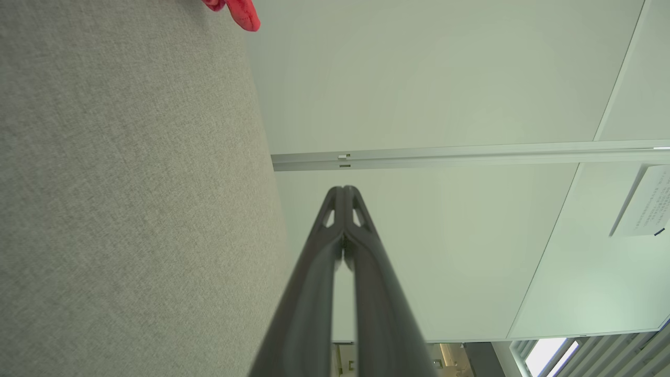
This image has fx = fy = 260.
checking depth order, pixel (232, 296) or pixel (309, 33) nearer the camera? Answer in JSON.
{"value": "pixel (232, 296)"}
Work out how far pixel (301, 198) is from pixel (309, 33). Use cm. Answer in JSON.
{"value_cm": 50.5}
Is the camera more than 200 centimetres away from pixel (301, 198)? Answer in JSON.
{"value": false}
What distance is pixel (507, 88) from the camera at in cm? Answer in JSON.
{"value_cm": 66.7}
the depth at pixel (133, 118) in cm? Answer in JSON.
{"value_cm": 16.6}
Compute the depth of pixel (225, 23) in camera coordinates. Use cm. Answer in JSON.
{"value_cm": 30.1}
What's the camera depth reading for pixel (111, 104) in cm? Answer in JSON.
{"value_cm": 15.0}
